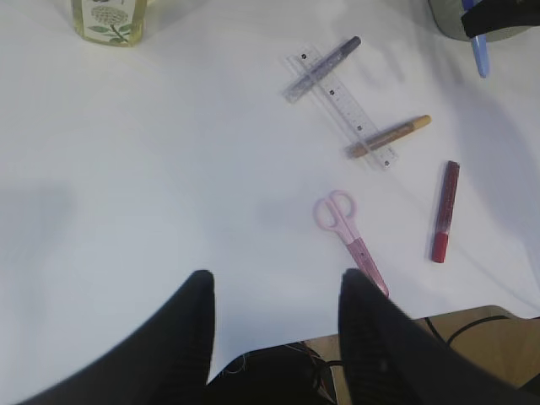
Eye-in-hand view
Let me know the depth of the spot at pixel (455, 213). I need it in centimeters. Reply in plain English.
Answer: The distance between the lens and the spot at pixel (455, 213) is 50.5 cm.
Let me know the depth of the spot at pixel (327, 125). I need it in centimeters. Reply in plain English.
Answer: The distance between the lens and the spot at pixel (327, 125) is 46.4 cm.
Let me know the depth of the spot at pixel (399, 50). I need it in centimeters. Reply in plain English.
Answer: The distance between the lens and the spot at pixel (399, 50) is 53.3 cm.
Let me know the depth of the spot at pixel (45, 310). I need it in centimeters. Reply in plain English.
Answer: The distance between the lens and the spot at pixel (45, 310) is 32.4 cm.
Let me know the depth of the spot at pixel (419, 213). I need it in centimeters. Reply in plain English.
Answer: The distance between the lens and the spot at pixel (419, 213) is 48.4 cm.
